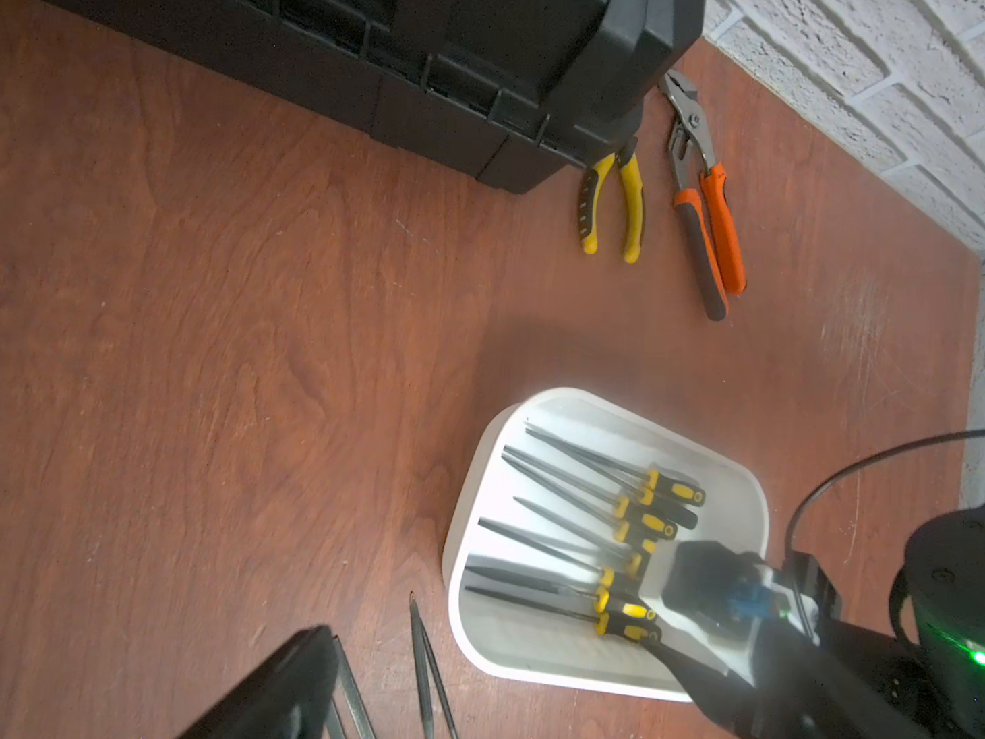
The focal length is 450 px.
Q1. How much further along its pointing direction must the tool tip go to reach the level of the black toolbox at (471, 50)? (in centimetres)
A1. approx. 18 centimetres

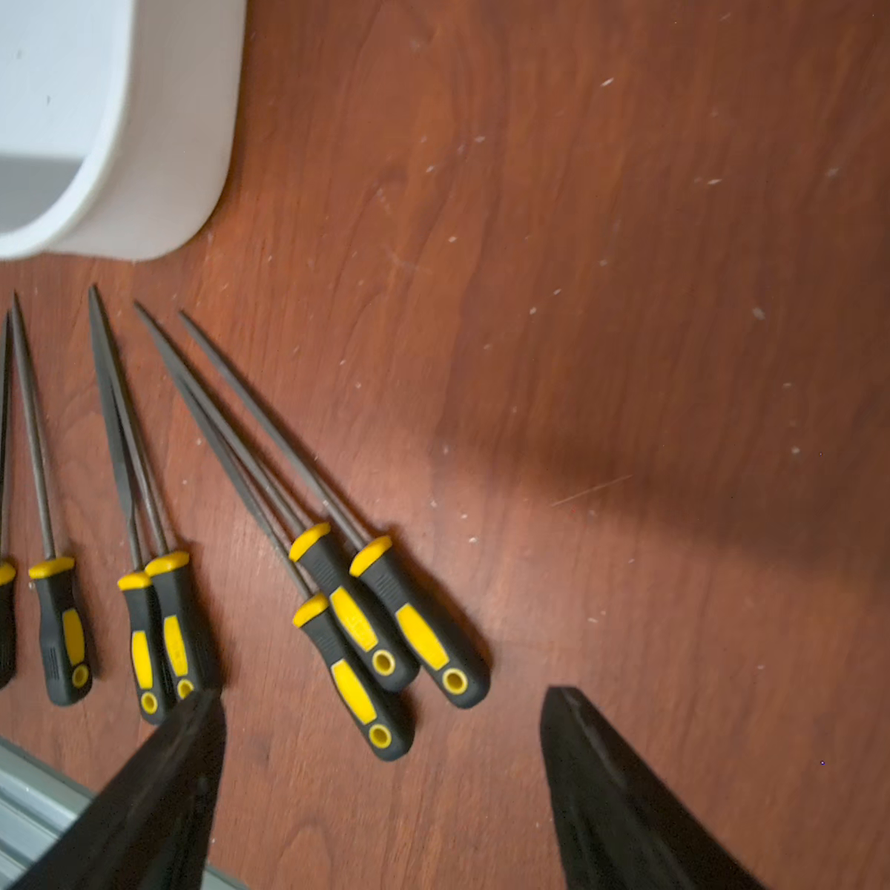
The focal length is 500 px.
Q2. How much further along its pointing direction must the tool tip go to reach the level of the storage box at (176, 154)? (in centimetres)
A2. approx. 11 centimetres

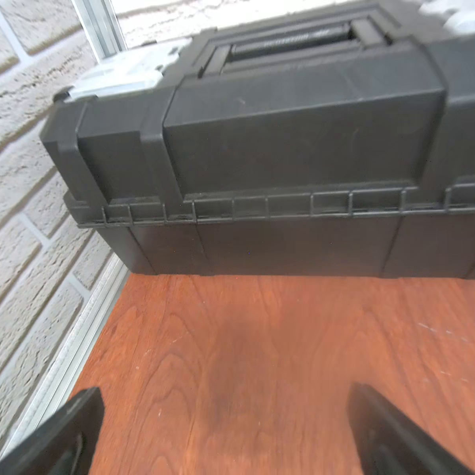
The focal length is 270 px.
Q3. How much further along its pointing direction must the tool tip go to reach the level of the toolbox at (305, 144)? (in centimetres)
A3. approx. 12 centimetres

